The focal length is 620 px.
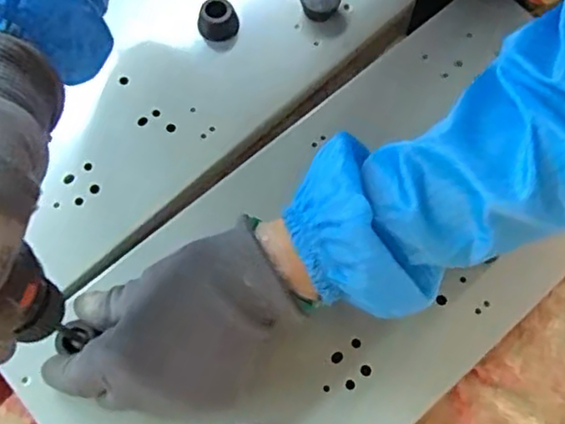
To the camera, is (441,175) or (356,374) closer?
(441,175)

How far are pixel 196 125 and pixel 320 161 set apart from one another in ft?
0.459

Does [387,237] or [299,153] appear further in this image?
[299,153]

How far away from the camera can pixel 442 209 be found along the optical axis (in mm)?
306

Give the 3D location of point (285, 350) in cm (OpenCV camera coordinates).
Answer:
(0.2, 8.5, 37.8)

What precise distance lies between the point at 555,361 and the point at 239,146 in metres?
0.256

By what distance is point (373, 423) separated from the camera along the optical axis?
36.9cm

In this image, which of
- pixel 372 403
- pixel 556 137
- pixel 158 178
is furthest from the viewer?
pixel 158 178

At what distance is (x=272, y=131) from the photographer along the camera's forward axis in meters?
0.446

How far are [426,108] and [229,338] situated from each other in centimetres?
22.2

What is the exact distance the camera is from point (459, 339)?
38.7 centimetres

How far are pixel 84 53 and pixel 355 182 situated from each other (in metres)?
0.140

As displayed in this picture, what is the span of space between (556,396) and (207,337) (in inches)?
9.16

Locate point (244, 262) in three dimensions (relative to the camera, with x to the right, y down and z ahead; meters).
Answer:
(-0.019, 0.026, 0.317)

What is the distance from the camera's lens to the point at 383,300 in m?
0.307

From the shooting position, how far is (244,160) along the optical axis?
43.4 centimetres

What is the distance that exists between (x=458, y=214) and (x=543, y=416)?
0.563 feet

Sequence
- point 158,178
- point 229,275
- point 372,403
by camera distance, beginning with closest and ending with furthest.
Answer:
1. point 229,275
2. point 372,403
3. point 158,178

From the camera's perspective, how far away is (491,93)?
31.2cm

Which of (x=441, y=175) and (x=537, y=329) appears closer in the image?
(x=441, y=175)

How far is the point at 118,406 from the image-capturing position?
0.338m

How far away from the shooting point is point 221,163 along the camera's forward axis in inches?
17.02

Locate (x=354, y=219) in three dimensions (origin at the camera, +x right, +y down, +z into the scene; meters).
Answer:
(0.034, 0.003, 0.295)
